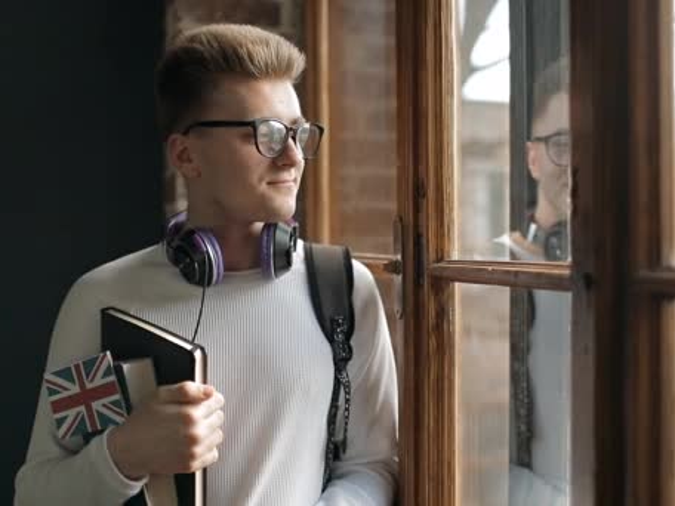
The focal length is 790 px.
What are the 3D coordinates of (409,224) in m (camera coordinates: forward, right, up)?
(1.04, 0.09, 0.04)

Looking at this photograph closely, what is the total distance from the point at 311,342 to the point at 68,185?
3.45ft

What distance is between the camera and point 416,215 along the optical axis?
3.37 feet

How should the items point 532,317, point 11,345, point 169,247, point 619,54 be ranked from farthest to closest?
point 11,345, point 169,247, point 532,317, point 619,54

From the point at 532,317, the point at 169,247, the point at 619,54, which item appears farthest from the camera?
the point at 169,247

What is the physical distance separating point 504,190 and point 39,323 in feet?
4.19

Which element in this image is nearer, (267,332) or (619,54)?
(619,54)

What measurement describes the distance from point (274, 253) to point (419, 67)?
1.00 feet

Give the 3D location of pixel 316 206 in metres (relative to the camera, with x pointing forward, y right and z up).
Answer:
(1.62, -0.04, 0.10)

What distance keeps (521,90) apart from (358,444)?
497 mm

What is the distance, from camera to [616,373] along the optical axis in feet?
2.14

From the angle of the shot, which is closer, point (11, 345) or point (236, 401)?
point (236, 401)

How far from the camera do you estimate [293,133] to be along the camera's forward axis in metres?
0.98

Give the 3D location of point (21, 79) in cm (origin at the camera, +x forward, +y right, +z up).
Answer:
(179, -72, 40)

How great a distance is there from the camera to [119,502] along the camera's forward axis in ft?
2.92

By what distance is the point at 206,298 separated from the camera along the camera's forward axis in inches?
39.3

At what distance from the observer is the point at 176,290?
101 cm

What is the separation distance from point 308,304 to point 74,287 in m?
0.31

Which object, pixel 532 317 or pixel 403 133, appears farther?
pixel 403 133

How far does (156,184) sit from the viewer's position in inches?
74.6

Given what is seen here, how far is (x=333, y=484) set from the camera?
101 centimetres

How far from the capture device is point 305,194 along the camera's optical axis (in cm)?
167

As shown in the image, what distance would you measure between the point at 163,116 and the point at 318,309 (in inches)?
13.3
